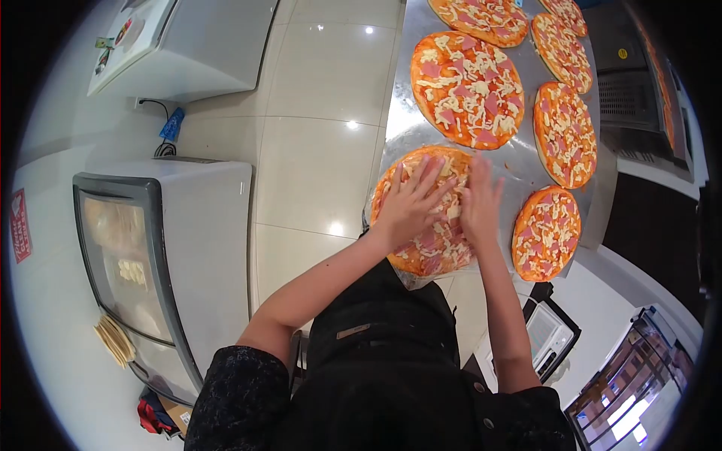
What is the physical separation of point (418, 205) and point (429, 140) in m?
0.123

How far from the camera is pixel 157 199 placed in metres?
0.447

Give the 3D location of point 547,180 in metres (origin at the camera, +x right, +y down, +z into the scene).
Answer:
(0.419, -0.133, 0.389)

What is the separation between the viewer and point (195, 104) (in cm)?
96.3

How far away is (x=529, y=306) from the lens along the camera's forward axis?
42.25 inches

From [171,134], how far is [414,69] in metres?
1.564

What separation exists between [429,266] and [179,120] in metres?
1.667

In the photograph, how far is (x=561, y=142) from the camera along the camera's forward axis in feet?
1.131

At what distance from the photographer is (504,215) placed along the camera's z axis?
1.376 ft

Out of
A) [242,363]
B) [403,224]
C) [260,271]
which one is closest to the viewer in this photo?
[242,363]

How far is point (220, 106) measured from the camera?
1.004 metres

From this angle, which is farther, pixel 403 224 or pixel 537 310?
pixel 537 310

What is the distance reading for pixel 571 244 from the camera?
0.424 metres

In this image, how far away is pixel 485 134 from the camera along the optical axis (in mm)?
356

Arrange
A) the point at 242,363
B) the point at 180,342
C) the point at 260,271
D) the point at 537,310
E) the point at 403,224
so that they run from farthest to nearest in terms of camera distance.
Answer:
the point at 260,271 → the point at 537,310 → the point at 180,342 → the point at 403,224 → the point at 242,363

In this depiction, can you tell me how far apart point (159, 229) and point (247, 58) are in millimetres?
1019

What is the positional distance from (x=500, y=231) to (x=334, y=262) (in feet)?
1.137

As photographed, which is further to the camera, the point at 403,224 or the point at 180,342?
the point at 180,342

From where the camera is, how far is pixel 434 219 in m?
0.384

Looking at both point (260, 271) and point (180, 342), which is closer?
point (180, 342)

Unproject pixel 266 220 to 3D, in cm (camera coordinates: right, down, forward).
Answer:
(-56.4, -10.5, 125.3)

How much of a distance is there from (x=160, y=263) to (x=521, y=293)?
1.799 meters

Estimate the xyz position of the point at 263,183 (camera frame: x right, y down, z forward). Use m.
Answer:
(-0.556, -0.306, 1.175)
